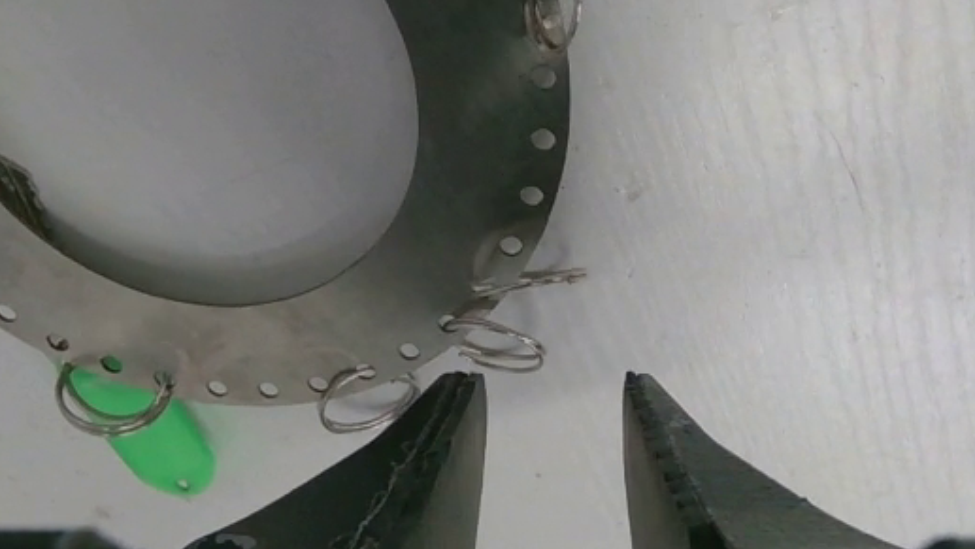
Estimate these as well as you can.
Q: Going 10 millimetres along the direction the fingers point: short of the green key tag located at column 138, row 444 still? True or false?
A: True.
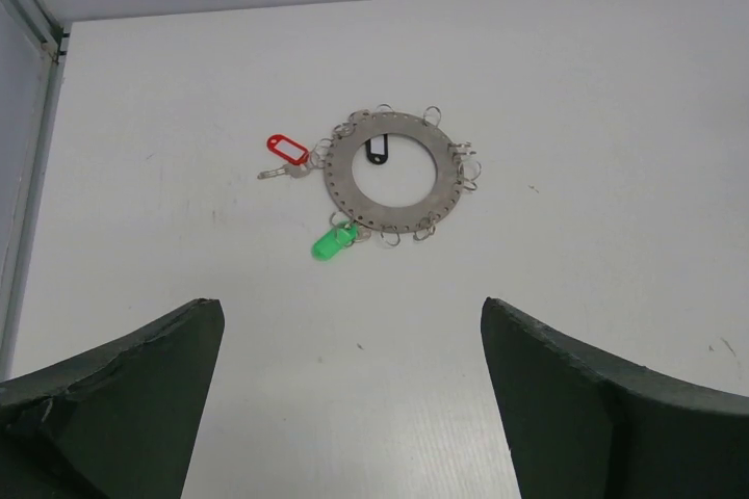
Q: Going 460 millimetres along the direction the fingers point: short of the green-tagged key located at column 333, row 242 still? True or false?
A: False.
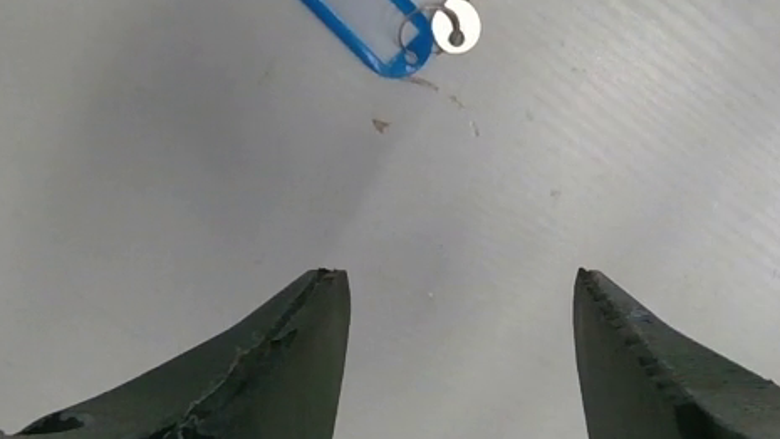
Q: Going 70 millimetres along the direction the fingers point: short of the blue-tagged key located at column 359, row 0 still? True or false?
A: True.
